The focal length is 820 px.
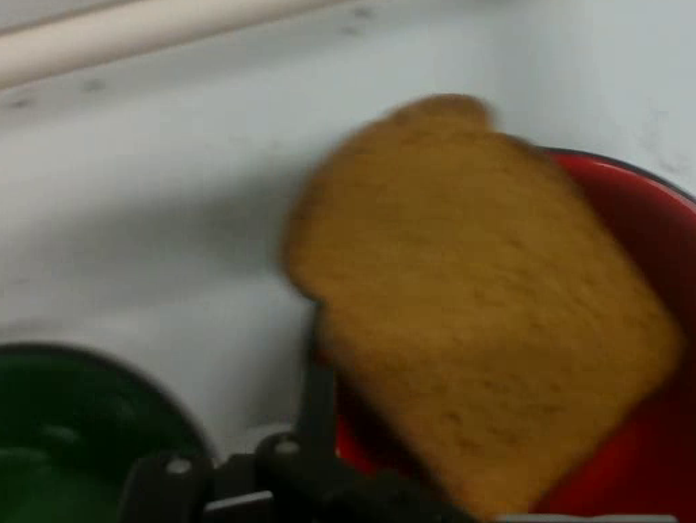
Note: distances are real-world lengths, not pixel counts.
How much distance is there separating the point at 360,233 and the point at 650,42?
17.9 centimetres

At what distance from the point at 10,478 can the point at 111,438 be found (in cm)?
4.9

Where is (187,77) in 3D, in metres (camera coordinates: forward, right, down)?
(0.375, -0.073, -0.084)

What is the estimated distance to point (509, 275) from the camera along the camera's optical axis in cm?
26.7

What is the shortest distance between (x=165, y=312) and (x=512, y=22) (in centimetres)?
19.9

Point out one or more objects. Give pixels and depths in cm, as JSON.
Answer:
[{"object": "green bowl", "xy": [25, 459], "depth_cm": 33.7}, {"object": "toast", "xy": [485, 309], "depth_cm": 26.5}]

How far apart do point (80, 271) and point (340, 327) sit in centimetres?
15.0

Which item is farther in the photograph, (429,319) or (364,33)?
(364,33)

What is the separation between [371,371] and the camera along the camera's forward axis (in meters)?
0.265

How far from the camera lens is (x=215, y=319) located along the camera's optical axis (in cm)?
35.2

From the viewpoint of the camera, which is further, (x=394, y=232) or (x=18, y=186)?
(x=18, y=186)

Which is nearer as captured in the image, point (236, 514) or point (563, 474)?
point (236, 514)

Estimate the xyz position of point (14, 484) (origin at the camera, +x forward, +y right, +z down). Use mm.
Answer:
(339, -134, 89)

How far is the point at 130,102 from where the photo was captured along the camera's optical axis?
37.5 cm

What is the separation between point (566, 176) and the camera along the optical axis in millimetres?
281

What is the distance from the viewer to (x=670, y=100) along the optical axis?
347 mm

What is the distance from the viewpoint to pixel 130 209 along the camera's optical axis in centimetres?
36.5

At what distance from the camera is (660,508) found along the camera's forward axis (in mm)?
280
